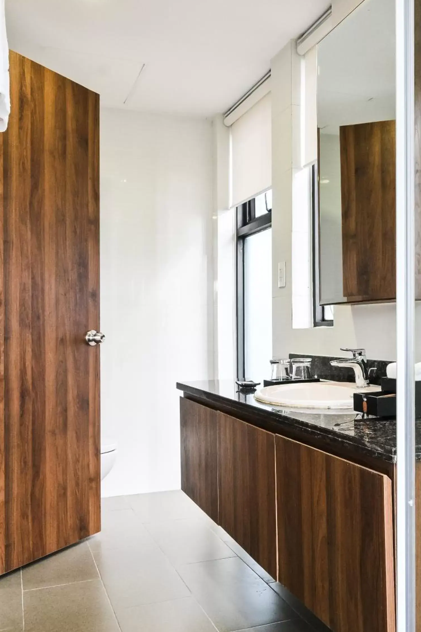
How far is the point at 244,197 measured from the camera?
3.74m

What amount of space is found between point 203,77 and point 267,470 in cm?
248

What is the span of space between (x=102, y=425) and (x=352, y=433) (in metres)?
2.64

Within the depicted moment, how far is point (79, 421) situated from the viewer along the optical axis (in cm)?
275

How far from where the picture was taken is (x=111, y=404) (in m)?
3.73

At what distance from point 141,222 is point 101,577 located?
88.0 inches

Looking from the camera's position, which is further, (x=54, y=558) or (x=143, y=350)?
(x=143, y=350)

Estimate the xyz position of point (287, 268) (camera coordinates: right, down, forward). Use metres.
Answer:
(0.40, -0.24, 3.01)

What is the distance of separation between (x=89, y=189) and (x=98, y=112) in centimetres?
40

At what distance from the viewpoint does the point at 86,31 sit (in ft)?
9.55

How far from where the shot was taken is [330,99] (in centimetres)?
230

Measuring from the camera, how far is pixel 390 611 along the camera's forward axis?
115cm

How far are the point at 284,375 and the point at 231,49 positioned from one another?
5.76ft

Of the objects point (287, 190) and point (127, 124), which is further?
point (127, 124)

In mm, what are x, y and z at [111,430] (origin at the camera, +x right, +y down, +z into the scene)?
(-630, 731, 3716)

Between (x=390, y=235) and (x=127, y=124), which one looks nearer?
(x=390, y=235)

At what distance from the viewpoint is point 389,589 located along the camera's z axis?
3.79 ft

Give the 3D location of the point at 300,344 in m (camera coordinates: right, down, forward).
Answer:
(0.45, 0.14, 2.87)

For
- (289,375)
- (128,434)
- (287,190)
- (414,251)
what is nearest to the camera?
(414,251)

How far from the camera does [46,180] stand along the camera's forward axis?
8.67 feet

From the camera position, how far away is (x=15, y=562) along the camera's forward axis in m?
2.45

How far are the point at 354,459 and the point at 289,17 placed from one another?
2.24 metres

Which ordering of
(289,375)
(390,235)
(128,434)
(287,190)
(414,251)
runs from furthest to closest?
1. (128,434)
2. (287,190)
3. (289,375)
4. (390,235)
5. (414,251)
